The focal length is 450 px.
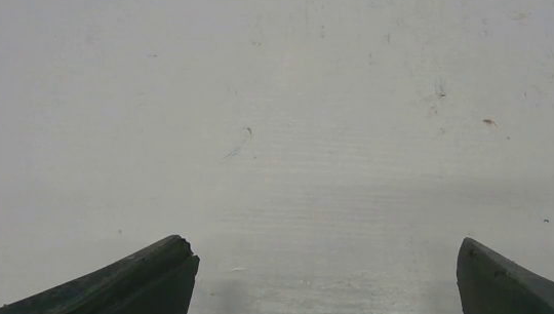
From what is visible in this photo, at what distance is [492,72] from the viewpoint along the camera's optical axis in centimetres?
21.9

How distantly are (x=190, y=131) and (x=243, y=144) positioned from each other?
2.8 centimetres

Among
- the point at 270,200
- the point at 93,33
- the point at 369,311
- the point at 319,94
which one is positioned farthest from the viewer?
the point at 93,33

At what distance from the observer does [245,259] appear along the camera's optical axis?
0.188 metres

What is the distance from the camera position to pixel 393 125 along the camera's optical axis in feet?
0.693

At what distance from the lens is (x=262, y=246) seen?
0.189 metres

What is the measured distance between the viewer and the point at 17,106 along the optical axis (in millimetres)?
247

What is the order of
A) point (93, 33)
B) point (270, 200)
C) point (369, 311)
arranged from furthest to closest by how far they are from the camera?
point (93, 33) > point (270, 200) > point (369, 311)

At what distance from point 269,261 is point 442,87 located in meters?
0.122

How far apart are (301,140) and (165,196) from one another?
0.221ft

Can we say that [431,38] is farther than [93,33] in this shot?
No

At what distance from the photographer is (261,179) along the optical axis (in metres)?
0.206

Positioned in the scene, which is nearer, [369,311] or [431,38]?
[369,311]

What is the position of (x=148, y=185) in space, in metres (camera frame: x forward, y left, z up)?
(0.213, 0.058, -0.013)

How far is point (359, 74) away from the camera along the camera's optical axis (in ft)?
0.752

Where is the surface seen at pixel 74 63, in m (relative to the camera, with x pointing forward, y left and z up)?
(0.258, 0.107, 0.050)

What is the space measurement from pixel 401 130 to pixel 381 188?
0.107 feet

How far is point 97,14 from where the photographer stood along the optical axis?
0.275 meters

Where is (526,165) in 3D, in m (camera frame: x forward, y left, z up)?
(0.190, -0.114, -0.003)

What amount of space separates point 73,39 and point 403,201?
0.663 ft

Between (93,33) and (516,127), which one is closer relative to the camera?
(516,127)

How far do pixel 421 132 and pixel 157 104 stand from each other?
13.2 centimetres

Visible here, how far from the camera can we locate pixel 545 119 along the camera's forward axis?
0.201 m
